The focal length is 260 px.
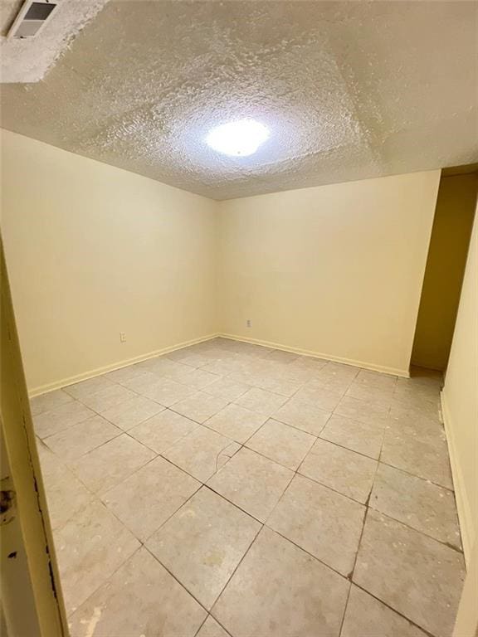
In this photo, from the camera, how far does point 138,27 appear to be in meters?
1.13

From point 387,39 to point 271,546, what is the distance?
7.71ft

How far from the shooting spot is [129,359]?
3223mm

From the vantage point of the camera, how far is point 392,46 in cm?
119

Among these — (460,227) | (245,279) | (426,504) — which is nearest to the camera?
(426,504)

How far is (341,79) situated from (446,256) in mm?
2541

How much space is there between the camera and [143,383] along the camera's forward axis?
2.73 meters

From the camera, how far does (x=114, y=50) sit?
125 centimetres

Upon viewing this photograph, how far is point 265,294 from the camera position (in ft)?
12.9

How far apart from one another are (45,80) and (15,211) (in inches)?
44.8

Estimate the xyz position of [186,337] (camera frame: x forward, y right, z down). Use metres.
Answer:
(3.99, -0.81, 0.29)

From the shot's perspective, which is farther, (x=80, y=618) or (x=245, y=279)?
(x=245, y=279)

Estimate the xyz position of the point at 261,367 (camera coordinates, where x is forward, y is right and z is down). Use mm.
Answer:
(3205, 283, 612)

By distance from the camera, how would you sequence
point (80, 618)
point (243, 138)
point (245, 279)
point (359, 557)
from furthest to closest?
point (245, 279) → point (243, 138) → point (359, 557) → point (80, 618)

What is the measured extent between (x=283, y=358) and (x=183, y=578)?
8.70 feet

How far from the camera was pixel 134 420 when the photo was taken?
2.08m

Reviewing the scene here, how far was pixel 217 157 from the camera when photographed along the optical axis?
2.47 meters

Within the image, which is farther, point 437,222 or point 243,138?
point 437,222

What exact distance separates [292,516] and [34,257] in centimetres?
282

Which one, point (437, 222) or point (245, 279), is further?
point (245, 279)

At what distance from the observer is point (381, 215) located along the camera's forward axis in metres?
2.90

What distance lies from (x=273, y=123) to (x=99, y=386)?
2.78 metres

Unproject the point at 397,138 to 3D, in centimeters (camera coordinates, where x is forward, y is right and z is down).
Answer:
(203, 124, -141)
